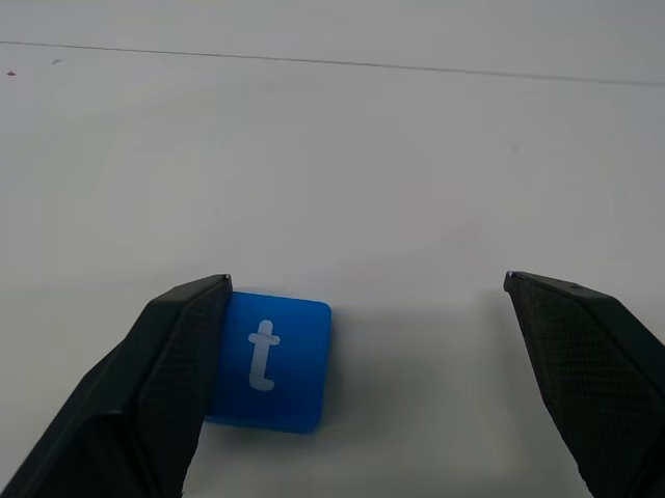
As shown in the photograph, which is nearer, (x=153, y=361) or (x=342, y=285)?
(x=153, y=361)

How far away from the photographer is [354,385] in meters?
0.107

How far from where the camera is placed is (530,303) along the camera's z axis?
9.1 cm

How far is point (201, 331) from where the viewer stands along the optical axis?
3.06 inches

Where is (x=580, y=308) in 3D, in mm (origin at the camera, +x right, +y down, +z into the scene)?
(45, 11, 73)

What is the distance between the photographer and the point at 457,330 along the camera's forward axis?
0.112m

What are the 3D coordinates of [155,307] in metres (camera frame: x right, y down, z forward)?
(-0.030, 0.010, 0.072)

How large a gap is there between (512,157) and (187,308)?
14.5cm

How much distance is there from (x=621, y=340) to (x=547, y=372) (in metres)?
0.022

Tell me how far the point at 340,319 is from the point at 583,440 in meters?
0.063

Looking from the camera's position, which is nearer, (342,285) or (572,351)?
(572,351)

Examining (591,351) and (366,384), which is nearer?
(591,351)

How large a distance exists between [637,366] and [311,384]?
2.44 inches

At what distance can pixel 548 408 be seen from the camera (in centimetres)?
8.3

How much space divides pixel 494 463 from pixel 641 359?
0.156ft

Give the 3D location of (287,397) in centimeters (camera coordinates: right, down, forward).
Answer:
(-0.9, 3.4, 9.2)

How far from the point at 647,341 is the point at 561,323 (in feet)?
0.050

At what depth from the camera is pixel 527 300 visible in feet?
0.303

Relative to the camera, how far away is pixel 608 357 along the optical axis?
0.065m

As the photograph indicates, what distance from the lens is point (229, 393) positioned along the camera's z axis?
0.092 metres

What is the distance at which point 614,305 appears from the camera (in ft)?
0.238
